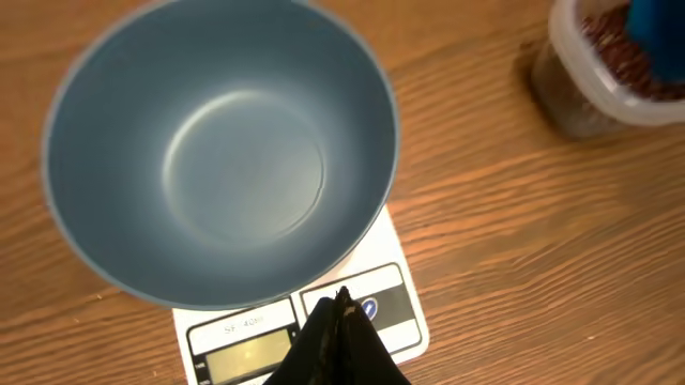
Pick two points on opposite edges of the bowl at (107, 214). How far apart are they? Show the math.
Physical size ≈ 16.0 cm
Edges: (44, 155), (397, 155)
Size in the image = 397 - 44 = 353 px
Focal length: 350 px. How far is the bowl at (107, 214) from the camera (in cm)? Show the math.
Depth = focal length * physical size / size in the image = 350 * 16.0 / 353 = 15.9 cm
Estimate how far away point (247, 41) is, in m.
0.20
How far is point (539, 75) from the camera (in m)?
0.28
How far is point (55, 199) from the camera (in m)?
0.15
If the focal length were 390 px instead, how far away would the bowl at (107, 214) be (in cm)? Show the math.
Depth = focal length * physical size / size in the image = 390 * 16.0 / 353 = 17.7 cm
